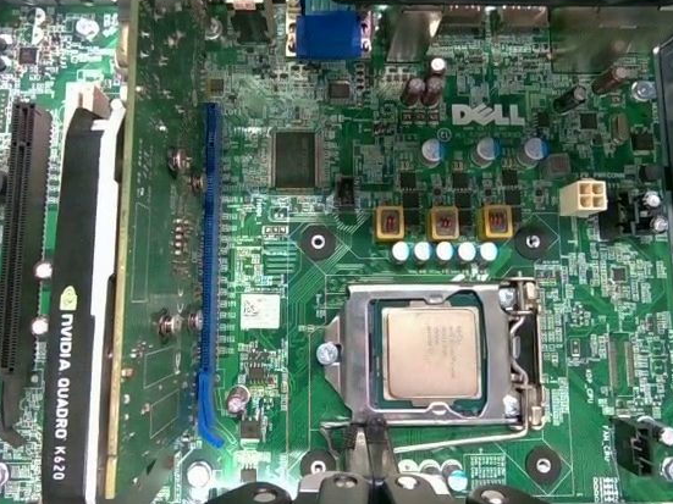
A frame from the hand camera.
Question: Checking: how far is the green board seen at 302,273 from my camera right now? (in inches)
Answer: 6.6 inches from the camera.

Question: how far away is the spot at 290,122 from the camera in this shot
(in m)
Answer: 0.172 metres, roughly.

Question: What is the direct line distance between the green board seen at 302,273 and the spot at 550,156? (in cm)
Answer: It comes to 9.5 centimetres.

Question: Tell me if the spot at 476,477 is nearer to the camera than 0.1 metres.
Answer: no

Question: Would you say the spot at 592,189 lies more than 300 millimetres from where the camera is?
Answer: no

